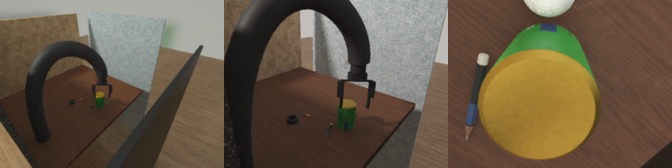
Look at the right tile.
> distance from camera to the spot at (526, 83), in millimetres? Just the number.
145
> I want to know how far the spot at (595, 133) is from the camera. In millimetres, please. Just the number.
286
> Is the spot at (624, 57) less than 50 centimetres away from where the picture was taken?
Yes.
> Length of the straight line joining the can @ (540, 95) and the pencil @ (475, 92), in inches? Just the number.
5.1
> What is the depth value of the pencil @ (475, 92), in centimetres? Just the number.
25.5
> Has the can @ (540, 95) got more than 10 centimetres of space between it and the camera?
Yes.
